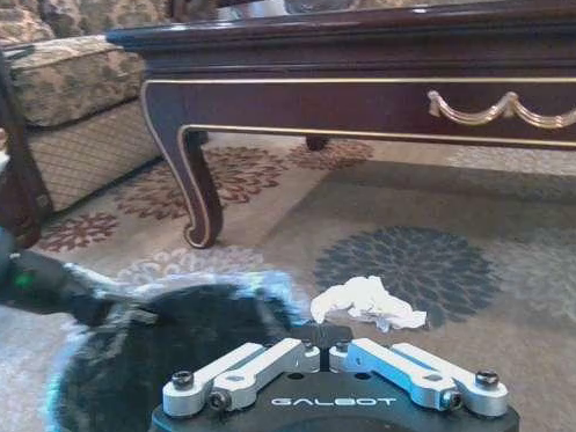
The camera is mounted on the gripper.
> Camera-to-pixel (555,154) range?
approximately 1395 millimeters
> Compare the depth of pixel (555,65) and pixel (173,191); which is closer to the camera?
pixel (555,65)
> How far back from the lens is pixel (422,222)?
approximately 1116 millimeters
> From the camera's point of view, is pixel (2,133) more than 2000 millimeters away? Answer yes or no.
no
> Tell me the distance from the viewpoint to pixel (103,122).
approximately 1401 millimeters
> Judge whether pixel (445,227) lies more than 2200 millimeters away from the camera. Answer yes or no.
no
